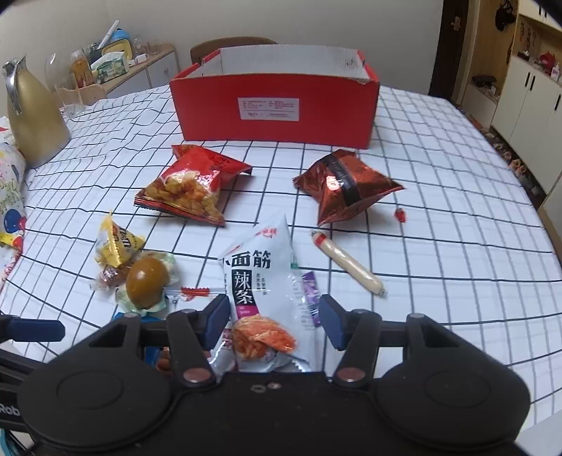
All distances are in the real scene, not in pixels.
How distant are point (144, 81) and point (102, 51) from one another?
0.279 metres

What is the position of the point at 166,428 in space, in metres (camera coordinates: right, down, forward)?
(-0.021, 0.037, 0.038)

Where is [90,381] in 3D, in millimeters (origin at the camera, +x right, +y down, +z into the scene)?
(-44, 34, 44)

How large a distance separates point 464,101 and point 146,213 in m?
3.234

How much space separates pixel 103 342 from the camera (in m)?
0.068

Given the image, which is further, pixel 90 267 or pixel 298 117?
pixel 298 117

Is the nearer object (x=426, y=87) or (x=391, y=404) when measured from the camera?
(x=391, y=404)

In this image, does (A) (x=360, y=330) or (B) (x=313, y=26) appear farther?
(B) (x=313, y=26)

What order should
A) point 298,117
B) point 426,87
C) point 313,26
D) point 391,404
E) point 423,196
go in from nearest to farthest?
point 391,404 < point 423,196 < point 298,117 < point 313,26 < point 426,87

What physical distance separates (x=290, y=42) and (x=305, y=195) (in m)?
1.080

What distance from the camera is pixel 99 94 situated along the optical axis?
59.7 cm

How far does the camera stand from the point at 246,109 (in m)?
0.318

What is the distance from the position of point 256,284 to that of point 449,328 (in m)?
0.172

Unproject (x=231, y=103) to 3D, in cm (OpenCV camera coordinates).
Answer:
(-5.9, -18.1, 31.1)

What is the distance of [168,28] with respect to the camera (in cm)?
87.3

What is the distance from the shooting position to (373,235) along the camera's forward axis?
249mm

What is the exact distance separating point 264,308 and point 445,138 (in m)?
0.435

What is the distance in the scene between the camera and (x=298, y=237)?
25.1 cm

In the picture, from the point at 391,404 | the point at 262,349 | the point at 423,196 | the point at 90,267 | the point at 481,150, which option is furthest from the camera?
the point at 481,150

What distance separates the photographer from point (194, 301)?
184 millimetres

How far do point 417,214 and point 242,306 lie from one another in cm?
21.9

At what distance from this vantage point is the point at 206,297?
18.8 cm

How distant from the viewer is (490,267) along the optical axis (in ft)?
0.702
